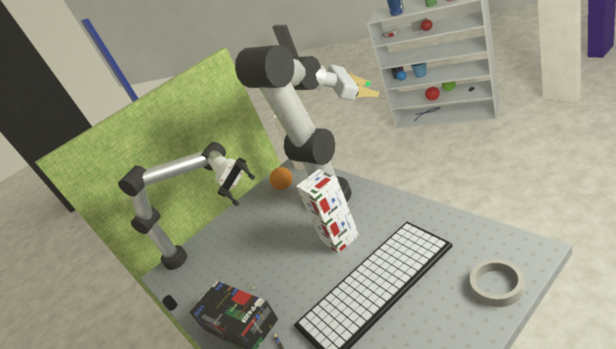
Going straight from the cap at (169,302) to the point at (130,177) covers 32.5 cm.
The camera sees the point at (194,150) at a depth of 140.8 cm.
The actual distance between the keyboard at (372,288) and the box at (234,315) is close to 29.4 cm.
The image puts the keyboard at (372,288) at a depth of 91.4 cm.
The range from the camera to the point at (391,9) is 224.8 cm.
